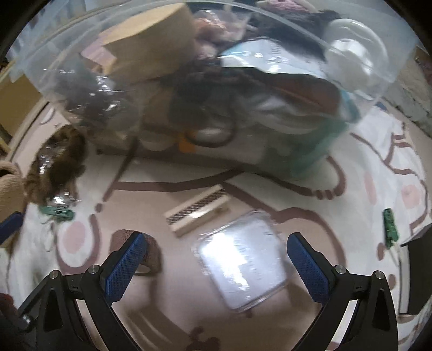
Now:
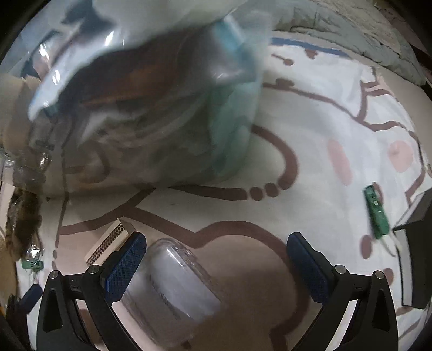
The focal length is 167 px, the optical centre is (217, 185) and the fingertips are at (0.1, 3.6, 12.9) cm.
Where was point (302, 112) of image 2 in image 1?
[351, 148]
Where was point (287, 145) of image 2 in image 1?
[341, 169]
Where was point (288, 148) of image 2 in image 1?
[341, 170]
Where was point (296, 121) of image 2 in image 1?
[347, 153]
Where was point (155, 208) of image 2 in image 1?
[244, 186]
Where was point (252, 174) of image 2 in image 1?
[317, 181]
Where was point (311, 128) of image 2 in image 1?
[356, 161]
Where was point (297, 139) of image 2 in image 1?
[347, 166]
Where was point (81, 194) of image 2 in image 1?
[157, 156]
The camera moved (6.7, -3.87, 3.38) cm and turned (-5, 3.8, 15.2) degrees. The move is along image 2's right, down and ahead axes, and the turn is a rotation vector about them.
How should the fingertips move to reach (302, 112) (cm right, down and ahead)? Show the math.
Same point in image 1: (351, 148)
Lens distortion: too large to triangulate
Depth by eye ≈ 15.1 cm
Right of the camera ≈ 9.2 cm
Down from the camera ≈ -7.9 cm
Offset = (right, down, depth) - fingertips = (9.2, -7.9, 15.1) - (0.1, 3.6, 12.9) = (9.1, -11.5, 2.2) cm
Would closing now pinch that exact spot? no
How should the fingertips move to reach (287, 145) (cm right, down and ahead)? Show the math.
Same point in image 1: (341, 169)
Lens distortion: too large to triangulate
Depth by eye ≈ 14.0 cm
Right of the camera ≈ 6.4 cm
Down from the camera ≈ -3.6 cm
Offset = (right, down, depth) - fingertips = (6.4, -3.6, 14.0) - (0.1, 3.6, 12.9) = (6.3, -7.2, 1.1) cm
Would closing now pinch that exact spot? no
